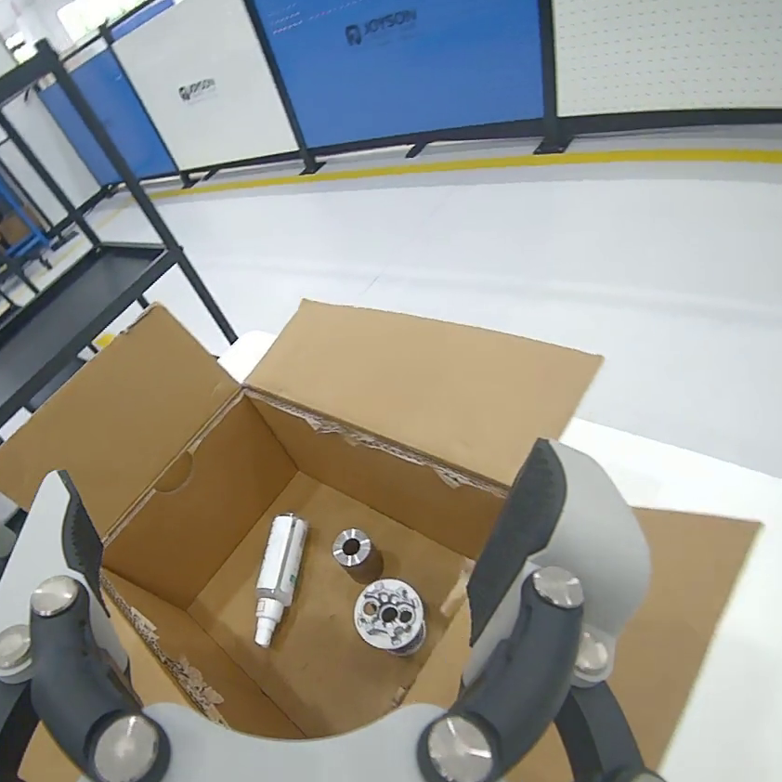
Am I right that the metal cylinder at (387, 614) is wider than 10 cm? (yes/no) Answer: No
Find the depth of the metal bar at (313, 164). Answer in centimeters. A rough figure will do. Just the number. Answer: 282
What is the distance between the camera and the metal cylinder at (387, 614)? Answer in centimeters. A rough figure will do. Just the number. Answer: 37
